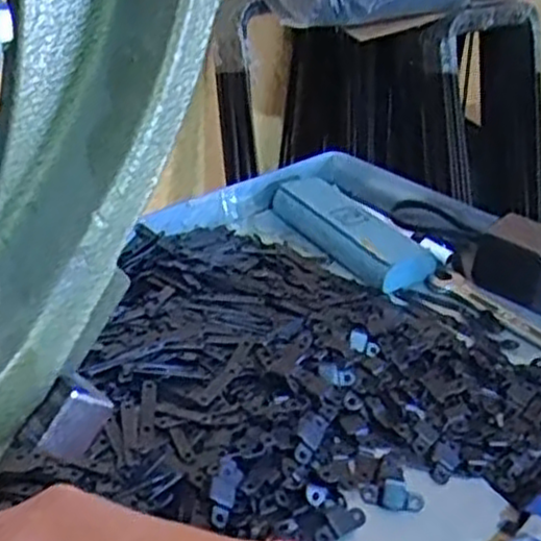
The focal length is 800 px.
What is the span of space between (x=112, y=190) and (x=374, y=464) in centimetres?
32.4

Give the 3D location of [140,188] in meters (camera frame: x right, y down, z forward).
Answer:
(-0.036, -0.022, 0.216)

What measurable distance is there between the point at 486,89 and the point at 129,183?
5.597ft

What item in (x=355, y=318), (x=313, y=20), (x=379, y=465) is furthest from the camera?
(x=313, y=20)

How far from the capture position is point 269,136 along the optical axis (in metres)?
1.900

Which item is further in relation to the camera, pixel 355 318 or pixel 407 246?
pixel 407 246

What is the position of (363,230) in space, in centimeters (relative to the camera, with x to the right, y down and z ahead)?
(7.9, -3.4, 68.8)

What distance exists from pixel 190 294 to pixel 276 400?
125 millimetres

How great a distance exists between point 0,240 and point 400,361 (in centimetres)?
39.1

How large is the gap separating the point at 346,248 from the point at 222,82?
92.7 centimetres

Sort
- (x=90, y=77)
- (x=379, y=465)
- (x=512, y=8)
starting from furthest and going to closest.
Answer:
(x=512, y=8), (x=379, y=465), (x=90, y=77)

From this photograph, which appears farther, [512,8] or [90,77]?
[512,8]

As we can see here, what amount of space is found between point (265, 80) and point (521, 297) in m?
1.248

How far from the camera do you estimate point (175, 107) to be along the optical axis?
21.4 cm

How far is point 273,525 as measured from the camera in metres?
0.440

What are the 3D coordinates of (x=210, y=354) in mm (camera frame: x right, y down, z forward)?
(-40, 56, 538)

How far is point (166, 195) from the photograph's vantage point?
172.1 centimetres

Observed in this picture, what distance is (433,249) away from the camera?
28.04 inches

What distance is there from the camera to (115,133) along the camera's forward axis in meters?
0.216

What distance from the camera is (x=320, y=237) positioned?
705 millimetres

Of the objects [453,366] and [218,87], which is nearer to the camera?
[453,366]

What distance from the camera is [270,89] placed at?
5.984ft

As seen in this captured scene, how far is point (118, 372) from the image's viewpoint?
0.507 meters
